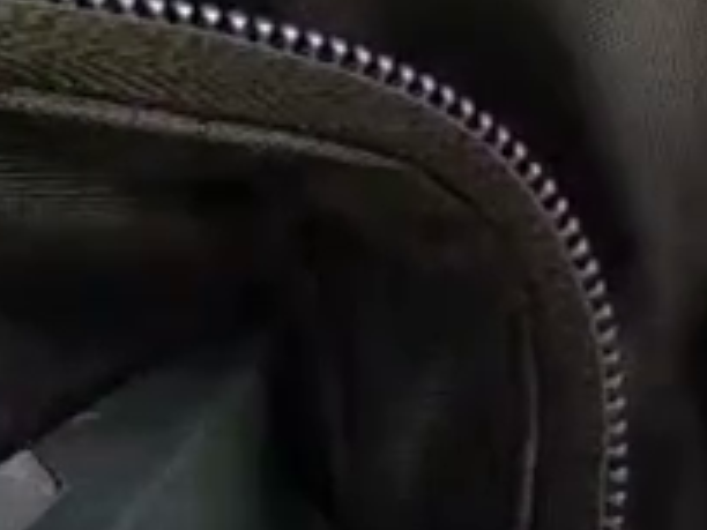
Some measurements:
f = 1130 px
how far apart the spot at [698, 434] and the spot at [43, 510]
(in cm)
6.4 cm
closer one? the spot at [147, 341] / the spot at [43, 510]
the spot at [43, 510]
Kindly provide the distance between the spot at [147, 341] and the spot at [292, 400]. (in cm)
1.4 cm
Find the depth of the spot at [698, 434]. (in cm)
10.7 cm
